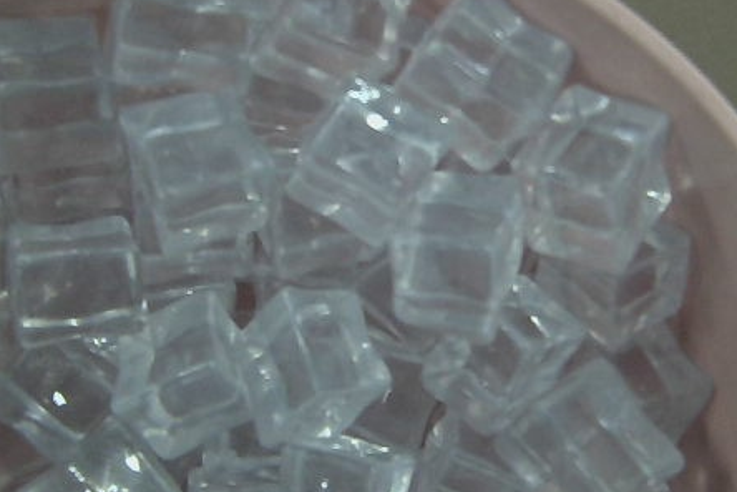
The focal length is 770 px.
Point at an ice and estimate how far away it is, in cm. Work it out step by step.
Pixel: (485, 70)
Endpoints: (425, 33), (540, 121)
Size in pixels = sqrt((540 - 425)**2 + (121 - 33)**2) = 145 px
Real size ~ 2.7 cm
Distance = focal length * real size / size in pixels = 770 * 2.7 / 145 = 14.3 cm
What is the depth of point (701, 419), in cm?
15.4
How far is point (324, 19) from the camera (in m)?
0.148
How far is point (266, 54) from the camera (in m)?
0.151
